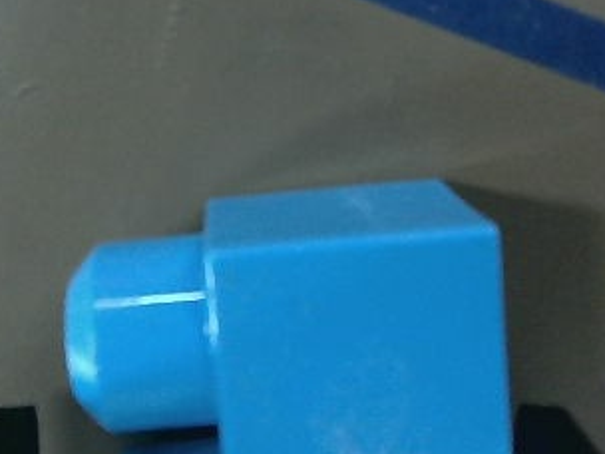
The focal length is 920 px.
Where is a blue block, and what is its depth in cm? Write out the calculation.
Pixel: (325, 327)
Endpoints: (82, 402), (505, 379)
Size in pixels = sqrt((505 - 82)^2 + (402 - 379)^2) = 424 px
Real size ≈ 5.7 cm
Depth = focal length * real size / size in pixels = 920 * 5.7 / 424 = 12.4 cm
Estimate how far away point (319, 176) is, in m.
0.148
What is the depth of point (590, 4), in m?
0.145
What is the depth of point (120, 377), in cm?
12.8
